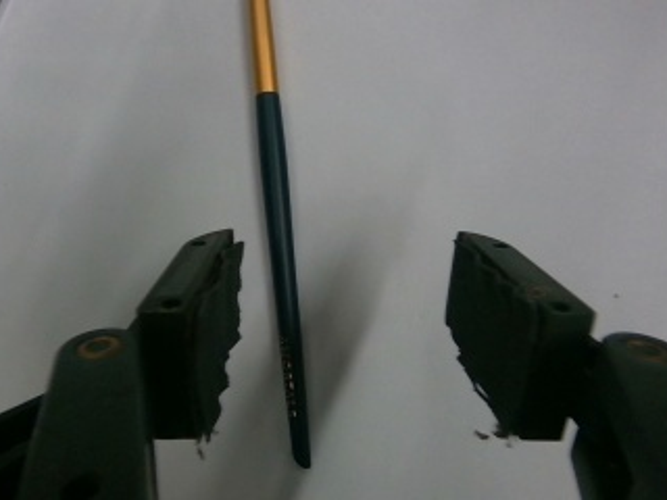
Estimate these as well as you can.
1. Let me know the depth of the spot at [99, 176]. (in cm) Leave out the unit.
13.0
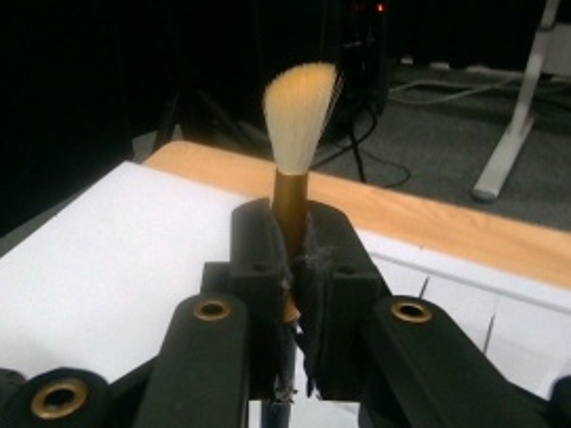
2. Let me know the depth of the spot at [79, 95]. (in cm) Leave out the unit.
125.2
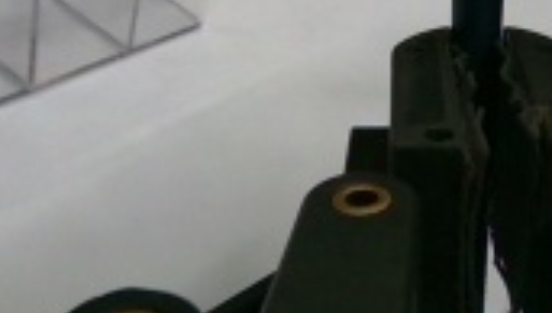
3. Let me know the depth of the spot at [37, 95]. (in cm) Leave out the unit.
25.6
